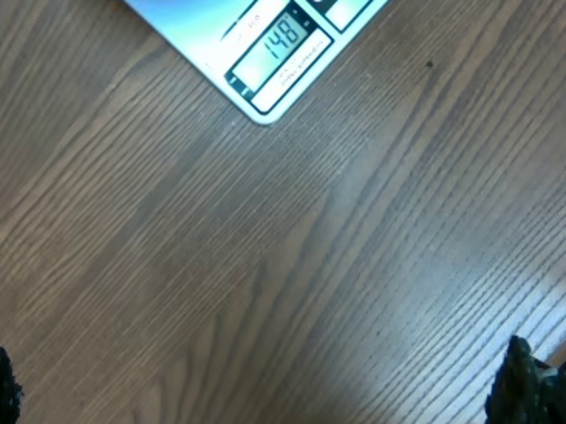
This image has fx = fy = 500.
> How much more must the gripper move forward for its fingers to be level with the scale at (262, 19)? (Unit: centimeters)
Close to 27.4 centimeters.
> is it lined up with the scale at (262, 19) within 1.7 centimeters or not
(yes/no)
no
